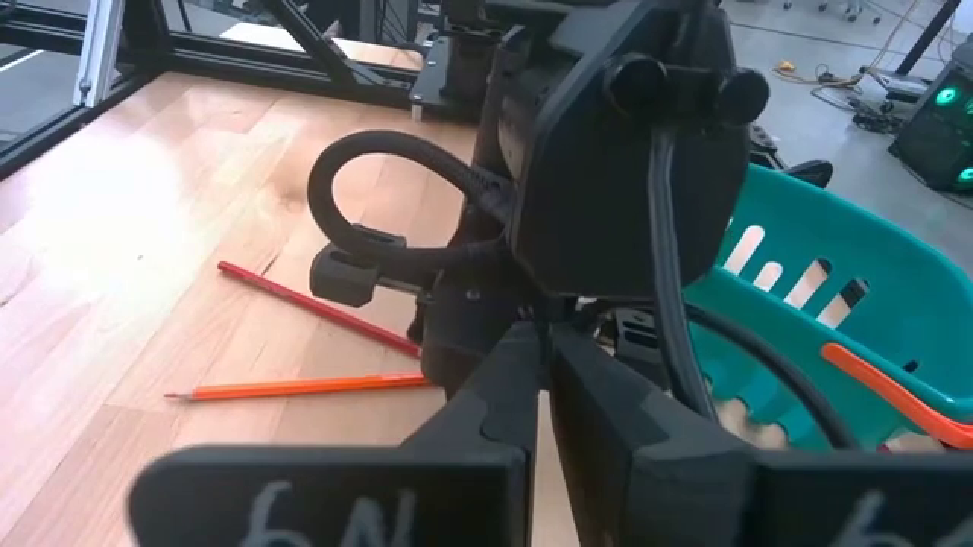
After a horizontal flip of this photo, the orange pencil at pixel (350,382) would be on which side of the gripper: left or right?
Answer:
right
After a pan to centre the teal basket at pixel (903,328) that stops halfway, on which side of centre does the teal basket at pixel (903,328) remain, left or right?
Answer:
right
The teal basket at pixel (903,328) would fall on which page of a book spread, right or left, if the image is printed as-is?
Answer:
right
